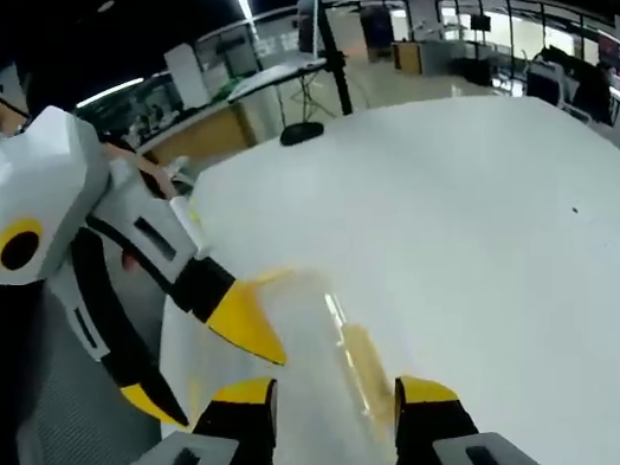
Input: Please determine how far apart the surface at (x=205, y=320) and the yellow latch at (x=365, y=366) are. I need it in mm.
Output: 134 millimetres.
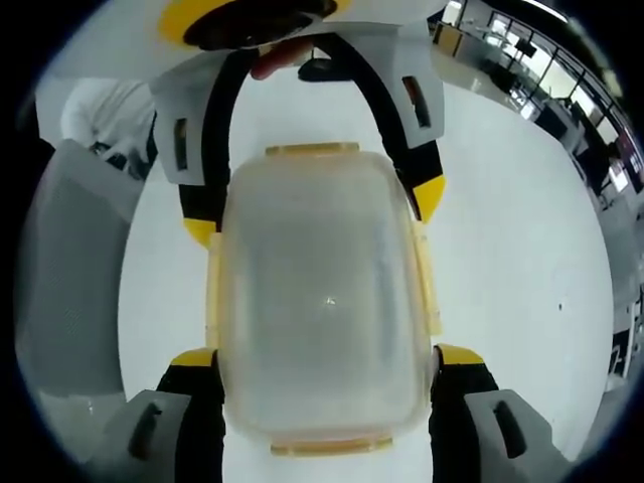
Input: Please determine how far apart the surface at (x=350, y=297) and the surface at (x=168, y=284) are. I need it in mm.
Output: 177 millimetres.
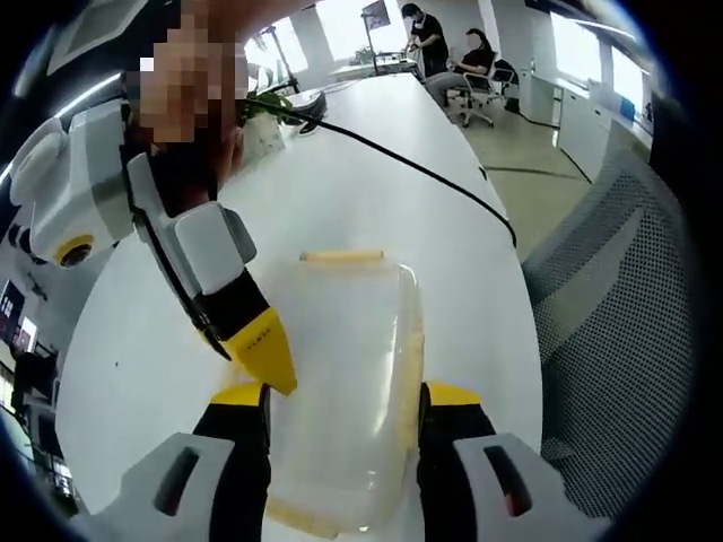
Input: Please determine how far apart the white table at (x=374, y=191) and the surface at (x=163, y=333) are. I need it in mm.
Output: 397 millimetres.
